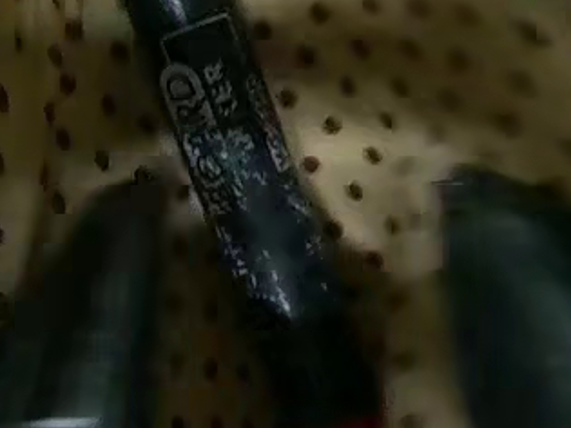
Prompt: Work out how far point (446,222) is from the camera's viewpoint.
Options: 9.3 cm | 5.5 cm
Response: 9.3 cm

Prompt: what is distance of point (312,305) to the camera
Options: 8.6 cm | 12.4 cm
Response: 12.4 cm

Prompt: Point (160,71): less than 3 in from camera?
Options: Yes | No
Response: No

